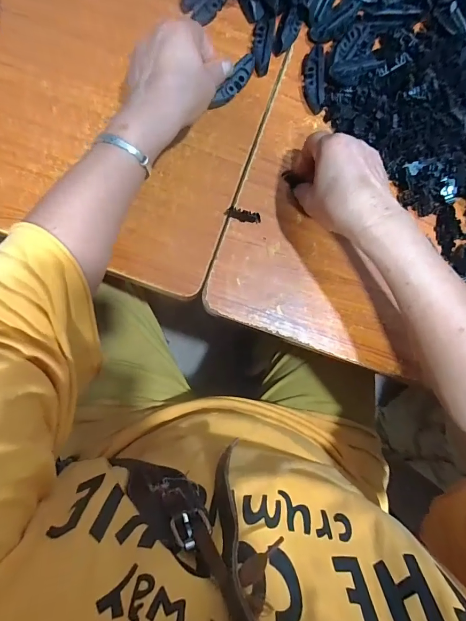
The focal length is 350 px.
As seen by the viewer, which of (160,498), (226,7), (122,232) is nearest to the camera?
(160,498)

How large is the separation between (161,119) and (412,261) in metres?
0.23

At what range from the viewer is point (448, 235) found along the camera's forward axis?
1.304 feet

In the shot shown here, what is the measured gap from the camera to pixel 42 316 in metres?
0.26

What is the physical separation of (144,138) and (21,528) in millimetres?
276

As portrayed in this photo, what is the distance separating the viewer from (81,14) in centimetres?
40.3

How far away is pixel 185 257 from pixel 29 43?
29.2cm

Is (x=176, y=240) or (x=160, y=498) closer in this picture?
(x=160, y=498)

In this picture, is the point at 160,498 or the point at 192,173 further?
the point at 192,173

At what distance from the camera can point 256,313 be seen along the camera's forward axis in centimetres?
37.2

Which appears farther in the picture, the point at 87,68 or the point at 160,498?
the point at 87,68

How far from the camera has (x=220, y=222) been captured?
0.38m

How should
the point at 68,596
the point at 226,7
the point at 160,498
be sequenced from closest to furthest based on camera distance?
the point at 68,596, the point at 160,498, the point at 226,7

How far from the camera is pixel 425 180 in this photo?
392 mm

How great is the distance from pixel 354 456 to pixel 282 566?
23.2 centimetres

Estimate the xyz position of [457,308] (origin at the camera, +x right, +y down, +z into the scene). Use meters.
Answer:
(0.171, -0.001, 0.271)

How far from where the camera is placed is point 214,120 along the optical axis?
0.39 meters

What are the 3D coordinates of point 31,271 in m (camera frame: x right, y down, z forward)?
(-0.143, -0.028, 0.252)

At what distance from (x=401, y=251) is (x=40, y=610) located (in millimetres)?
303

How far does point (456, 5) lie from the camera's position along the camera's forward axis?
0.43m

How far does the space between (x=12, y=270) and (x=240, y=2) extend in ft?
1.31

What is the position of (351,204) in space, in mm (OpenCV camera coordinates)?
(99, -88, 294)

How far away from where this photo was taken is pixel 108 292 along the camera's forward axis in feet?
1.55
